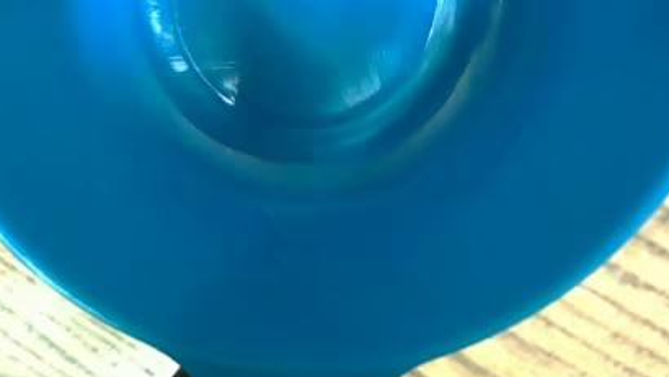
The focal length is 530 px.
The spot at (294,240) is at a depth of 9 centimeters.
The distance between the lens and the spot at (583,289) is 12 centimeters.
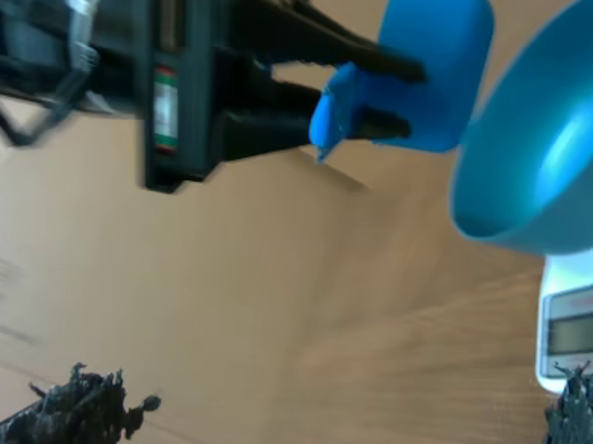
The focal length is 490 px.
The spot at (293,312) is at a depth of 102 centimeters.
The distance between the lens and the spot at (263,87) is 22 centimeters.
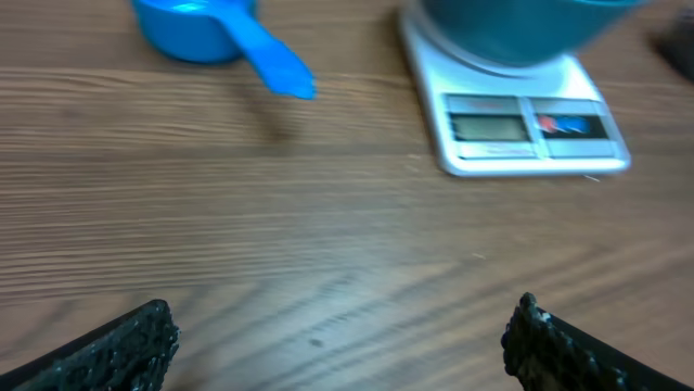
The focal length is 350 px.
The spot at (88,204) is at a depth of 19 centimeters.
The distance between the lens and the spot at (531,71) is 27 centimeters.
